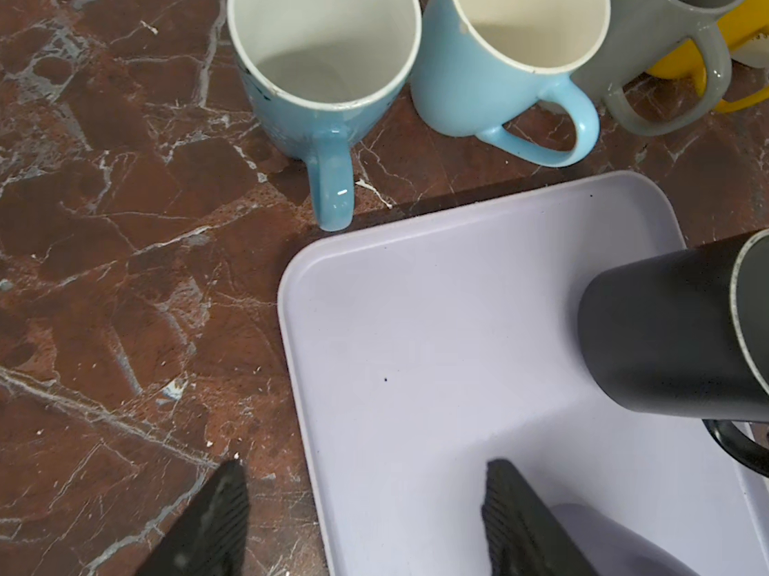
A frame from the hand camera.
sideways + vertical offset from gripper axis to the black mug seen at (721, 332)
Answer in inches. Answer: right by 6.0 inches and down by 1.6 inches
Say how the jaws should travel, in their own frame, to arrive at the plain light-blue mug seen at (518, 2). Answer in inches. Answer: right by 3.6 inches, up by 2.9 inches and forward by 9.2 inches
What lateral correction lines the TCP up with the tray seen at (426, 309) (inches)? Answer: right by 1.5 inches
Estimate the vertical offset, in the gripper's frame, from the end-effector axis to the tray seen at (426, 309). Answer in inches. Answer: down by 3.2 inches
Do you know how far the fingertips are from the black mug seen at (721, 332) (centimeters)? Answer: about 18.4 centimeters
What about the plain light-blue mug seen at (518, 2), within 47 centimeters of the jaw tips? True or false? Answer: true
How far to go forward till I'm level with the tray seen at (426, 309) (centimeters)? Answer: about 16.8 centimeters
